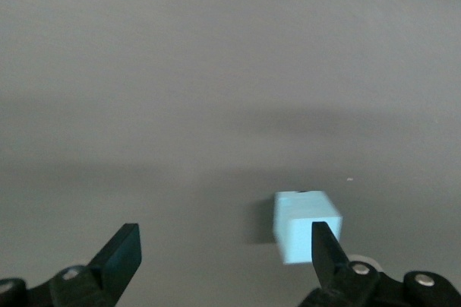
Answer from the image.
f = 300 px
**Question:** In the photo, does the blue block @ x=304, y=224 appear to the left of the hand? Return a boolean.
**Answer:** False

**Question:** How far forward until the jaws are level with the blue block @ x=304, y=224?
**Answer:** Approx. 5.6 in.

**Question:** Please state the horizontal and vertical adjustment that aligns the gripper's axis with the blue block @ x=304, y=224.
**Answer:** Right by 2.8 in, down by 2.0 in.

